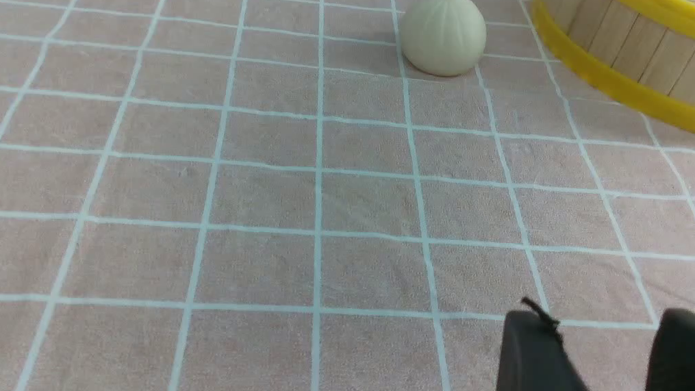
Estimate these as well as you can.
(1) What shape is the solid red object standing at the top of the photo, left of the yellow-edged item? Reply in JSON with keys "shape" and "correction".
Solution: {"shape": "rounded", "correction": "The object is pale greenish-white, not red."}
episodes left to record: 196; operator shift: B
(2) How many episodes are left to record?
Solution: 196 episodes
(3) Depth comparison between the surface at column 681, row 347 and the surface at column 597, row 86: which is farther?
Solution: surface at column 597, row 86
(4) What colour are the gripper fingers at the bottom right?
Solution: The gripper fingers are black.
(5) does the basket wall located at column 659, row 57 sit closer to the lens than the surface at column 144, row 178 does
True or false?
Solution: False
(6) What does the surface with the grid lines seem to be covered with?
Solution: Fabric, like a tablecloth
